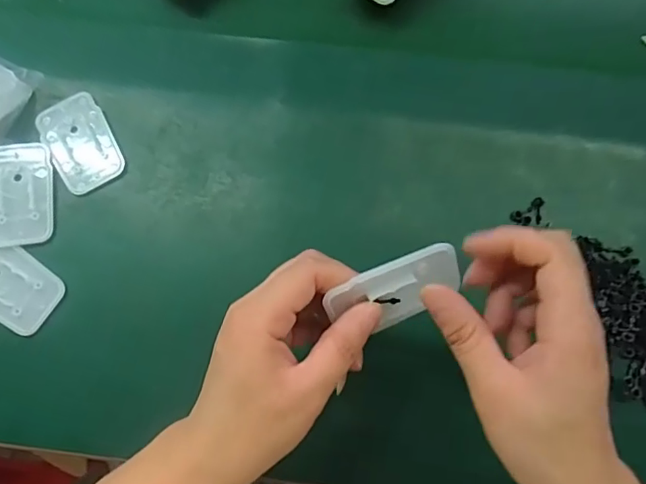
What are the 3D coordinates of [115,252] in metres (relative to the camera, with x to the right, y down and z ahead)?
(-0.139, 0.007, 0.353)

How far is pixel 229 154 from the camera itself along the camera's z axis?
364 millimetres

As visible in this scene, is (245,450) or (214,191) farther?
(214,191)

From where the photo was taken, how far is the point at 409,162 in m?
0.372

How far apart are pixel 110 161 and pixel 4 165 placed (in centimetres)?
6.8

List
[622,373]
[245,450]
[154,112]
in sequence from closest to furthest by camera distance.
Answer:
[245,450] → [622,373] → [154,112]

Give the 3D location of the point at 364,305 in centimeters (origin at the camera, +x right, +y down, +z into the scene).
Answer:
(2.0, 3.1, 25.8)

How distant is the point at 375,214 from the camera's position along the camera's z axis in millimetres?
371

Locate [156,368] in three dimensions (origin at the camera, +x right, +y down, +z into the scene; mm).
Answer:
(-111, 85, 352)

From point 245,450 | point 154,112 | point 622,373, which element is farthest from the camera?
point 154,112

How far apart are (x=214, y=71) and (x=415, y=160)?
15.6 cm

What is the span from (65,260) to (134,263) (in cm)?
4.5

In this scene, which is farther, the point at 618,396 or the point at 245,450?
the point at 618,396

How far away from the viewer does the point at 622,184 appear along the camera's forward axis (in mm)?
352

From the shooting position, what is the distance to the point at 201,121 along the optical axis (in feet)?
1.210

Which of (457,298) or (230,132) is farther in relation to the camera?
(230,132)

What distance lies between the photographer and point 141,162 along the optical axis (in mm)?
364

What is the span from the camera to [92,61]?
1.247 ft

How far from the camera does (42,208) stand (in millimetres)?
353

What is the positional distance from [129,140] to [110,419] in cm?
18.8

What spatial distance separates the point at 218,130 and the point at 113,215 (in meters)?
0.092

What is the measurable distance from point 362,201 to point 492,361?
0.165 meters

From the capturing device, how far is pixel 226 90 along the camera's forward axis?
37.2 cm
